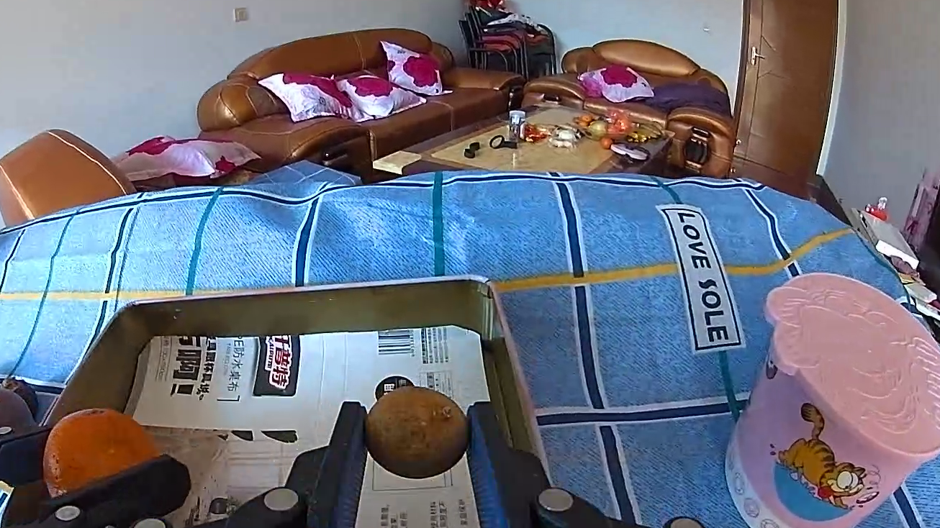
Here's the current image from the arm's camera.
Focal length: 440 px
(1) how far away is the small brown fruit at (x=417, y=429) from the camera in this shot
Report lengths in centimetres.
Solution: 10.8 centimetres
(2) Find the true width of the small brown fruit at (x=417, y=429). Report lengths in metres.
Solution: 0.027 metres
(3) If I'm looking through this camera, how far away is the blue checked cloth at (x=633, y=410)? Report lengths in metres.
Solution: 0.191 metres
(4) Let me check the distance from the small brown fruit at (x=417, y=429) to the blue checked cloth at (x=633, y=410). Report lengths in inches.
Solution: 5.4 inches
